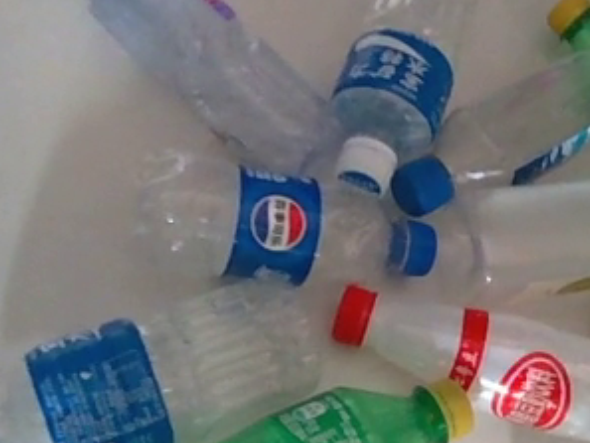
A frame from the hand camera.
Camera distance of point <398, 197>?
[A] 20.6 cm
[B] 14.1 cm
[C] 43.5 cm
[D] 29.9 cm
[C]
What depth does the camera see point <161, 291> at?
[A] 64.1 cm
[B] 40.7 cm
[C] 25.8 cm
[B]
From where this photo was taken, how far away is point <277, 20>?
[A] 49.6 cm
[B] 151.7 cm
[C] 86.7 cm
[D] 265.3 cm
[A]
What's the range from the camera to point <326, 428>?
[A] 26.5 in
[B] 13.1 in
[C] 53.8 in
[B]
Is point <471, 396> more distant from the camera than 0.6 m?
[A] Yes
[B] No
[B]
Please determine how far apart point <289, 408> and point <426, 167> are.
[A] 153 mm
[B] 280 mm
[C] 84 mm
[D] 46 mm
[A]
